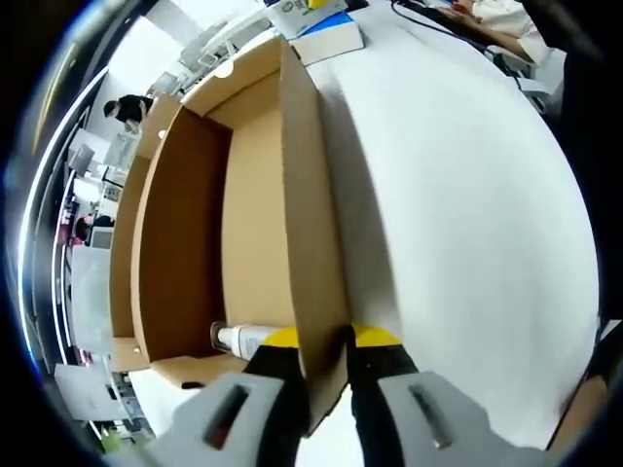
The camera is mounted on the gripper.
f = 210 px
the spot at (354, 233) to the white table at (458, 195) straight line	8.9 cm.
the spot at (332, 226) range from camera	15.0 cm.
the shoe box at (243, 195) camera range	20.9 cm.
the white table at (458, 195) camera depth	13.4 cm.
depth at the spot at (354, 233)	15.8 cm.
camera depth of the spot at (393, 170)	15.7 cm.
